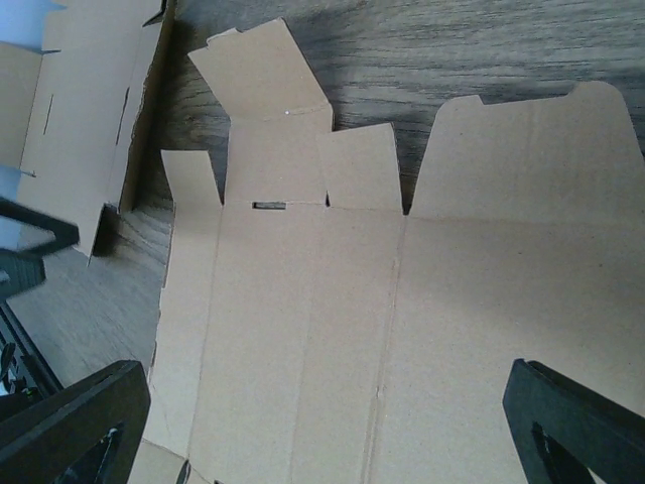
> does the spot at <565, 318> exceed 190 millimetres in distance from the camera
no
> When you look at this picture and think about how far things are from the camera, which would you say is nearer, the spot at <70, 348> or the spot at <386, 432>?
the spot at <386, 432>
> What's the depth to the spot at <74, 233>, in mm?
about 280 millimetres
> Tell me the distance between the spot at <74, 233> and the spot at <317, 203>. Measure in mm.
about 187 millimetres
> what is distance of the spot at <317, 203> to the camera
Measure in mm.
about 219 millimetres
